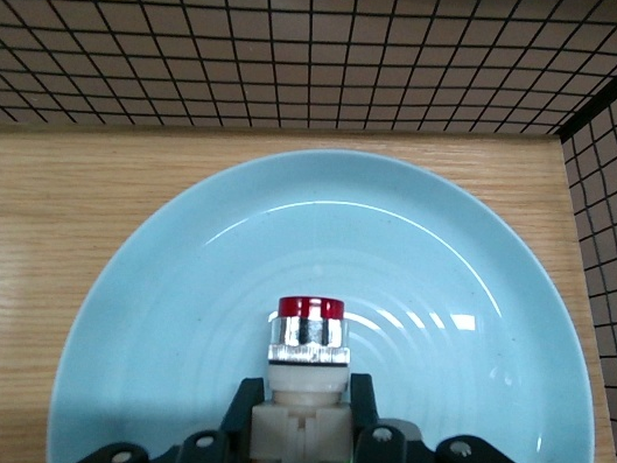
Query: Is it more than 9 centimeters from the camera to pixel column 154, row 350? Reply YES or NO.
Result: YES
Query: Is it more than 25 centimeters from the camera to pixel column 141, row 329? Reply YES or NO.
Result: NO
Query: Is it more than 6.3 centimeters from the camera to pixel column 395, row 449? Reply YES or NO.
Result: YES
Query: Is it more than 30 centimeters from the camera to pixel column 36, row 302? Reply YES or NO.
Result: NO
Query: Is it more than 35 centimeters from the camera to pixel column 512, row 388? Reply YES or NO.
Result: NO
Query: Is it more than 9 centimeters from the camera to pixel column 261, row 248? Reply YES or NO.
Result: YES
